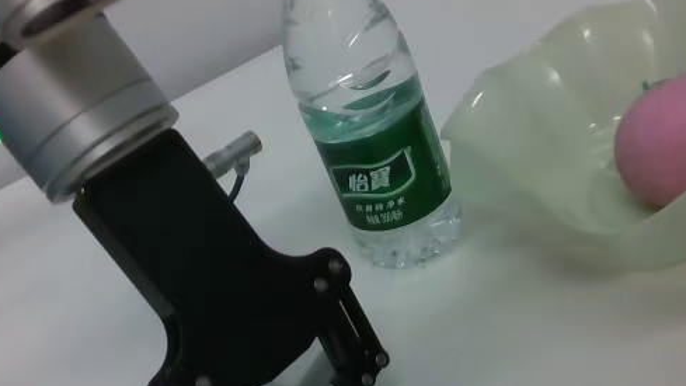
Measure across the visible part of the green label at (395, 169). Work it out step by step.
Real size ≈ 5.5 cm
Edge pixels: (337, 193), (441, 151)
Size in the image = √((441 − 337)² + (193 − 151)²) = 112 px
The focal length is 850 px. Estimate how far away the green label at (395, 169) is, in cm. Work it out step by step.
Distance from the camera = focal length × real size ÷ size in the image = 850 × 5.5 ÷ 112 = 41.7 cm
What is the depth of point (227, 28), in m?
0.811
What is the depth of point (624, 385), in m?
0.331
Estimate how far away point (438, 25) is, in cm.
70.5
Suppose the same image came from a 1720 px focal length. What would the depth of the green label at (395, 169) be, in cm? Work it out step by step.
Distance from the camera = focal length × real size ÷ size in the image = 1720 × 5.5 ÷ 112 = 84.5 cm
